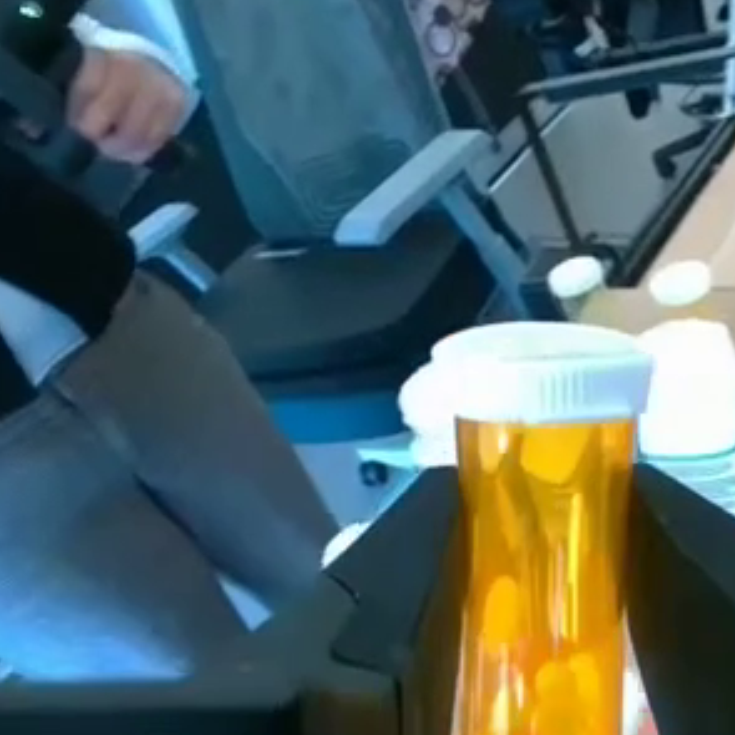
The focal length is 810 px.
[request] If someone pokes the left side of the white bottle located at (703, 449) from the camera's perspective, does it slide closer or farther with respect to the round ribbed cap located at (536, 374)?
1) closer
2) farther
[reply] 2) farther
[request] Of the white bottle located at (703, 449) or the round ribbed cap located at (536, 374), which would a right-moving sweep hit last?
1) the round ribbed cap
2) the white bottle
[reply] 2) the white bottle
[request] First claim: the white bottle located at (703, 449) is not nearer the camera than the round ribbed cap located at (536, 374). Second claim: the round ribbed cap located at (536, 374) is not nearer the camera than the white bottle located at (703, 449). Which is mistaken, the second claim or the first claim?
1) the second claim
2) the first claim
[reply] 1) the second claim
[request] Suppose a leash fixed at the camera lets a toy go as far as the white bottle located at (703, 449) at most. Could the toy get to the round ribbed cap located at (536, 374)?
1) yes
2) no
[reply] 1) yes
